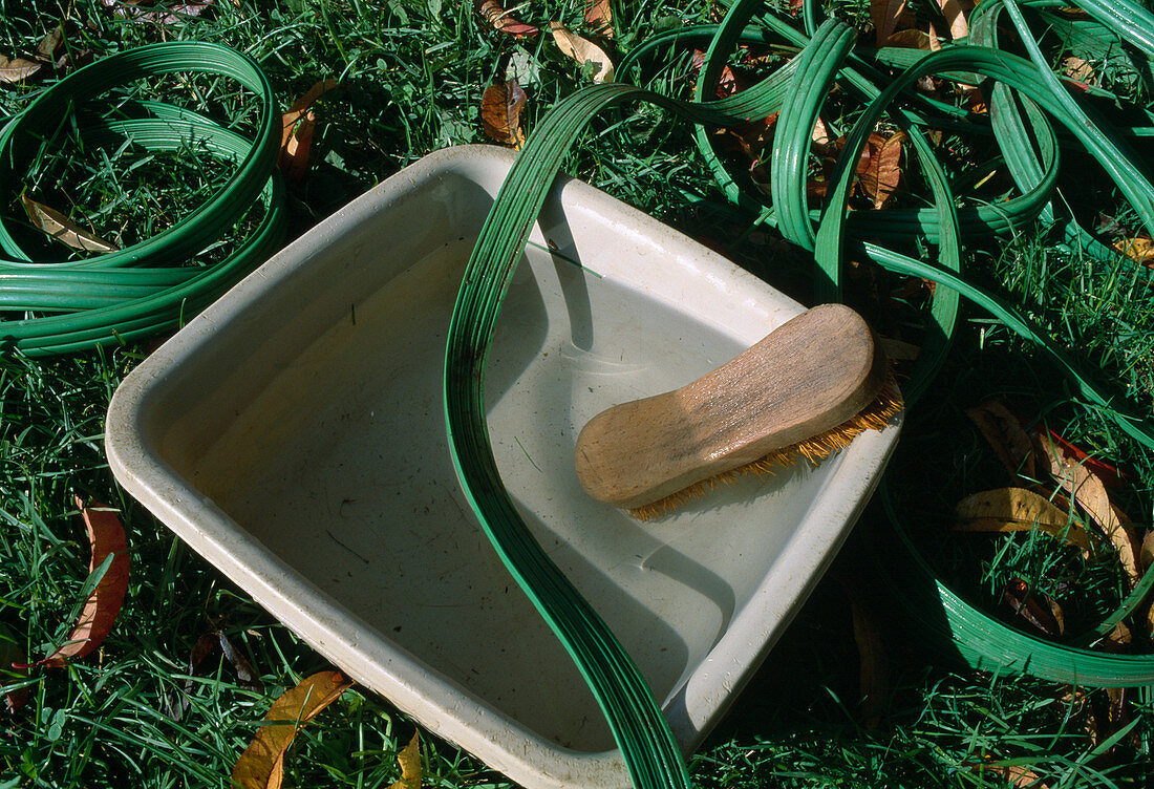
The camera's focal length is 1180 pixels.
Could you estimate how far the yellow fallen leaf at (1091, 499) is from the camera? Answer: 73 centimeters
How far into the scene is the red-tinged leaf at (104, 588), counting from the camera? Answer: 70 centimeters
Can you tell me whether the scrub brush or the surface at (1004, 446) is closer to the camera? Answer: the scrub brush
